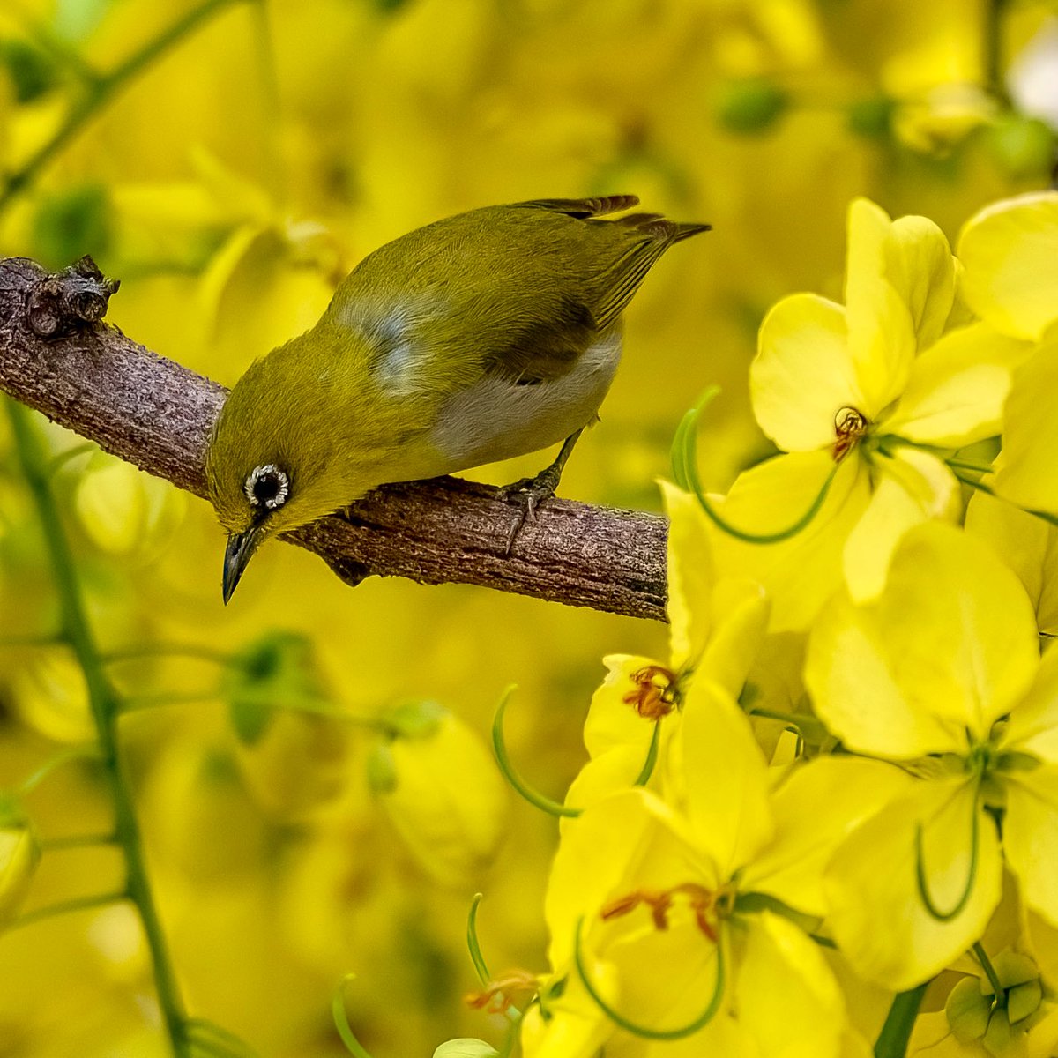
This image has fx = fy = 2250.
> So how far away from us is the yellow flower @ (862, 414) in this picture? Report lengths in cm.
approx. 35.1 cm
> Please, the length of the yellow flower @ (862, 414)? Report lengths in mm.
approx. 66 mm
